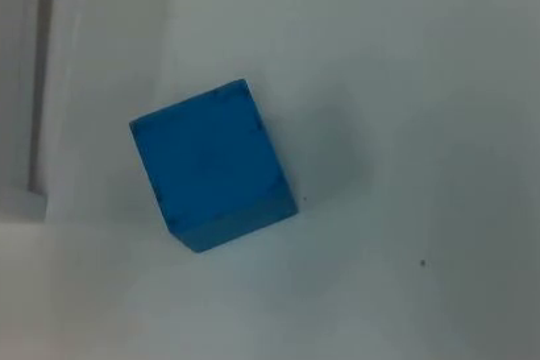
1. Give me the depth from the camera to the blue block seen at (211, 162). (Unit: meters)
0.312 m.
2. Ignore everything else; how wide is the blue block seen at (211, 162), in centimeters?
5.0 cm.
